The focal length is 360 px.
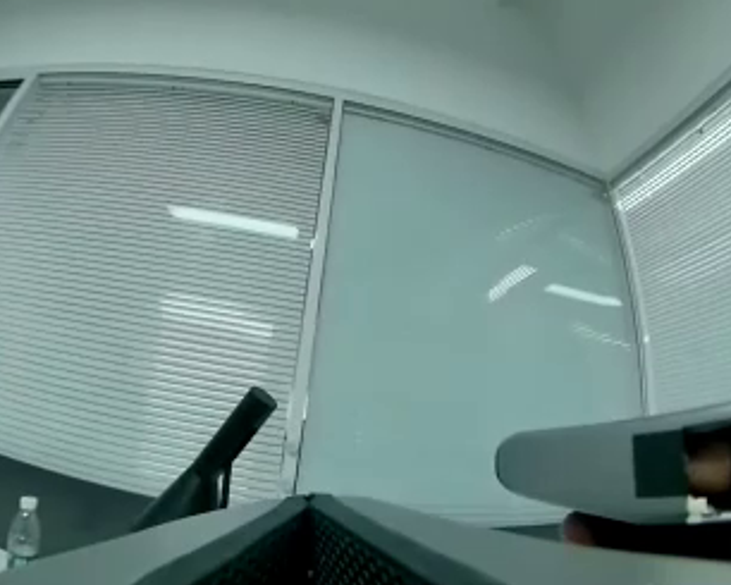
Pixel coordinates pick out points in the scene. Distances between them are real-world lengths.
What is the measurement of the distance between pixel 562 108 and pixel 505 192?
79.6cm

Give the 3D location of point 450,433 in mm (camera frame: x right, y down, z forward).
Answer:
(246, 390, 970)

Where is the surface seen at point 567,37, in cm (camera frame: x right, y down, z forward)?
(126.1, -153.7, 187.2)

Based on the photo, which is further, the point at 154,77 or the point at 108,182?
the point at 154,77

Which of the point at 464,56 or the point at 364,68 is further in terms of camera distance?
the point at 464,56

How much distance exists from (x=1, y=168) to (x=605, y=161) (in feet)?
8.261

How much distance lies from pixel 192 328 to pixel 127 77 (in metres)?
1.040

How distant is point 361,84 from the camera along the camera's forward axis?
1327 millimetres

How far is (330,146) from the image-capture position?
1.180 metres

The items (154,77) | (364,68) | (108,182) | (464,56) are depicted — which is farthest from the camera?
(464,56)

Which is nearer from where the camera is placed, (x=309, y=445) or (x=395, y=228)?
(x=309, y=445)

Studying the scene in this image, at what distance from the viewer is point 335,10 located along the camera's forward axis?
1.489 metres

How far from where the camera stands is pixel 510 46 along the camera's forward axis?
69.31 inches

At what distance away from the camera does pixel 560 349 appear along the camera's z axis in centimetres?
117.2

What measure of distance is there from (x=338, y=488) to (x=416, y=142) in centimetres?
118.4

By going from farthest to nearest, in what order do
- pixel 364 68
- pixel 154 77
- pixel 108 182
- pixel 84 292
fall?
pixel 364 68, pixel 154 77, pixel 108 182, pixel 84 292

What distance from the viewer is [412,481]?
89.5cm

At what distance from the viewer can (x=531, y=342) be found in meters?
1.145

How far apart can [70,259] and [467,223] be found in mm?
1258

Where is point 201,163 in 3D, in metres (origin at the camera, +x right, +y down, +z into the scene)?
(-0.511, -0.425, 1.050)

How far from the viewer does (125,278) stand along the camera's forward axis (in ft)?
2.809

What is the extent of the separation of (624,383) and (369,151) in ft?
4.106

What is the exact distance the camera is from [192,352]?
848mm
